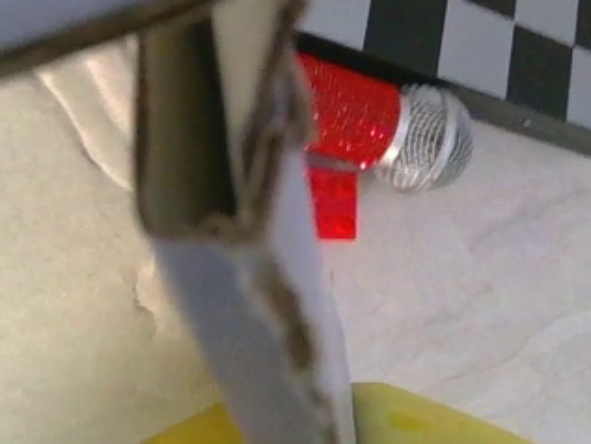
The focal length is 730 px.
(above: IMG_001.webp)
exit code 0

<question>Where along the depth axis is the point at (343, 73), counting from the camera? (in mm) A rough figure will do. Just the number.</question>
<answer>309</answer>
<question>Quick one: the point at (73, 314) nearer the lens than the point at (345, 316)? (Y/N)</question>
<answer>Y</answer>
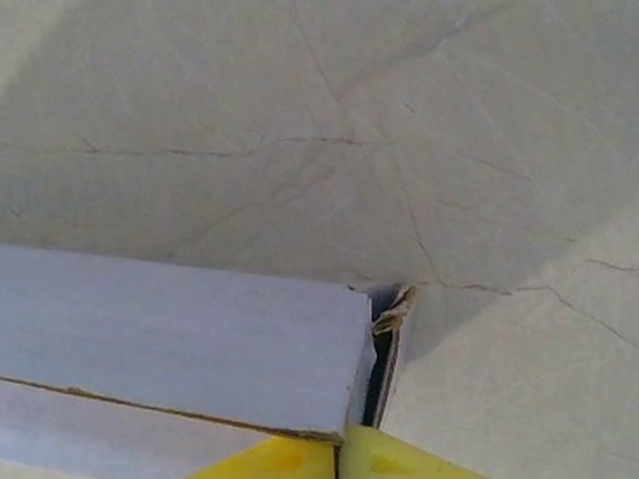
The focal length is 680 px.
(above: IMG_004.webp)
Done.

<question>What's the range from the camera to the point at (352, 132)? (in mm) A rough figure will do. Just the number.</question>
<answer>237</answer>
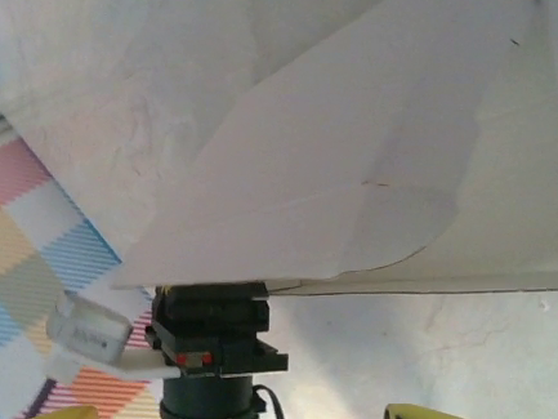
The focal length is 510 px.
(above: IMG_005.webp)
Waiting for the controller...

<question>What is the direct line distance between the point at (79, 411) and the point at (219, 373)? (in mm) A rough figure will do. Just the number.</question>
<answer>196</answer>
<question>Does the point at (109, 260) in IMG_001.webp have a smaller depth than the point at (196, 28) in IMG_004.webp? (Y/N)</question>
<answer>N</answer>
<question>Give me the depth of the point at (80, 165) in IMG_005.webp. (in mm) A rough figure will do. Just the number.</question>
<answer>642</answer>
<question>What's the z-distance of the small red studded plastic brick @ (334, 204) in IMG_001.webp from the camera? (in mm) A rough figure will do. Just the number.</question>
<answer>322</answer>
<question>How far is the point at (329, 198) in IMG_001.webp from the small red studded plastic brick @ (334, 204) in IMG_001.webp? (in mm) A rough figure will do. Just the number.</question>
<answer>4</answer>
